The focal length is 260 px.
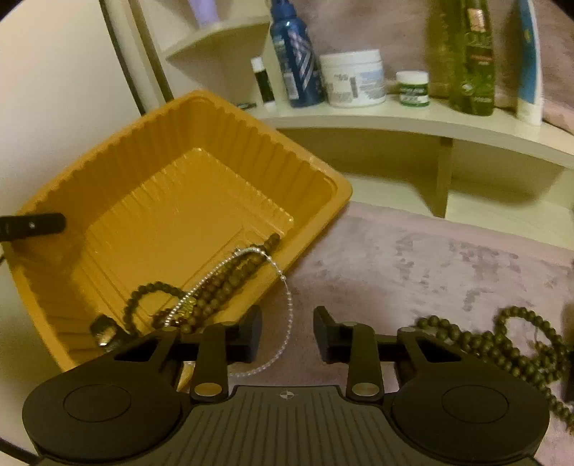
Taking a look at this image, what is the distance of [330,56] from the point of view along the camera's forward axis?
8.80 inches

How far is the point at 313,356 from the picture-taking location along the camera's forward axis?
0.566 ft

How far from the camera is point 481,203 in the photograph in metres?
0.249

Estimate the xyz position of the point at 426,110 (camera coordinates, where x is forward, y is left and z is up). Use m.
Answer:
(0.208, -0.137, 0.131)

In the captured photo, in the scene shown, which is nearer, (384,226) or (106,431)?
(106,431)

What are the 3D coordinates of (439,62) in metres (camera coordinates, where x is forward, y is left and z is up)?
(0.202, -0.167, 0.199)

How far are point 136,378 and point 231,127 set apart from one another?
260 millimetres

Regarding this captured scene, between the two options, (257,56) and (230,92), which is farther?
(230,92)

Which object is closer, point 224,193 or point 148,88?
point 224,193

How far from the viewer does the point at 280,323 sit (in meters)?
0.200

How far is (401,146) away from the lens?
1.005 ft

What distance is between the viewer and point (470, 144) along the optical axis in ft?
0.828

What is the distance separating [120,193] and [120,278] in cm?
9.4

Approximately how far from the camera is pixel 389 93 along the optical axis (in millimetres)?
257

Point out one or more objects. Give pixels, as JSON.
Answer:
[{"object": "pearl strand", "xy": [290, 318]}]

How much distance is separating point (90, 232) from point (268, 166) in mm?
203

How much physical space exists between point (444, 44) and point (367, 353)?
11.13 inches

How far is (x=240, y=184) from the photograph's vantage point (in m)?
0.285
